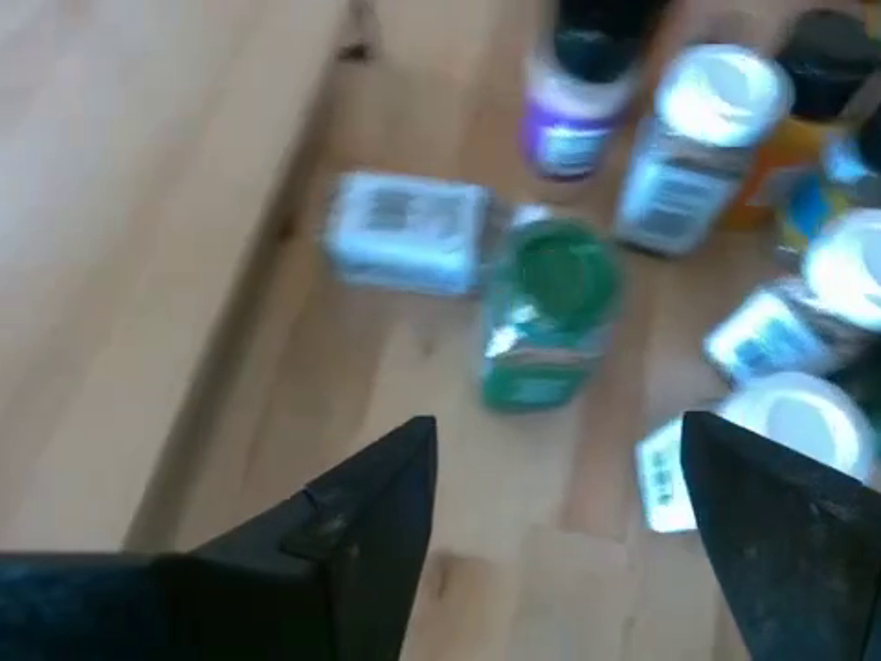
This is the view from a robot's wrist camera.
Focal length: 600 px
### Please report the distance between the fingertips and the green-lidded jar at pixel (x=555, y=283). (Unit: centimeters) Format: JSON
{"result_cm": 9.8}

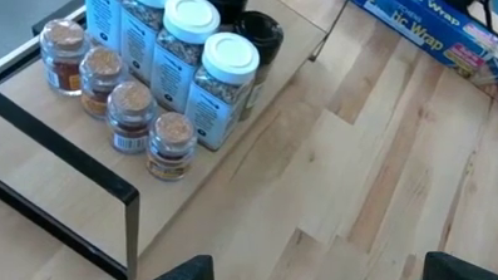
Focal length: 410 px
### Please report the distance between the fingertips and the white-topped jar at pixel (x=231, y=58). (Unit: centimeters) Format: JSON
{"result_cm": 25.3}

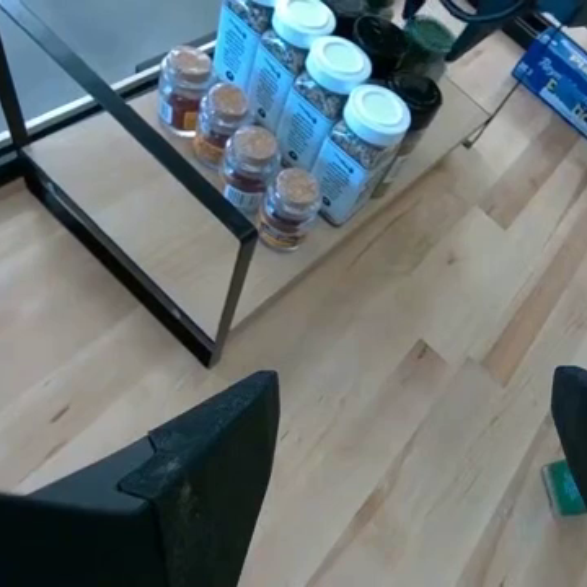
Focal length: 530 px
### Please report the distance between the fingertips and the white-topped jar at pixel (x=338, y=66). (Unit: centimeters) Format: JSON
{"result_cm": 31.2}

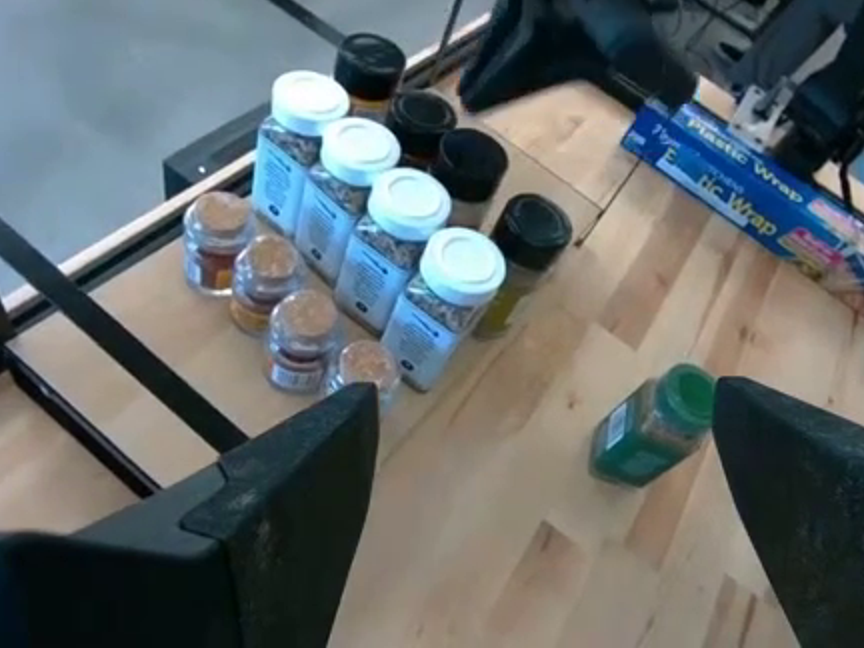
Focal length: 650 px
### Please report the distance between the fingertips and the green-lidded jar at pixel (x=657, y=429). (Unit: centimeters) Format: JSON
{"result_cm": 32.6}

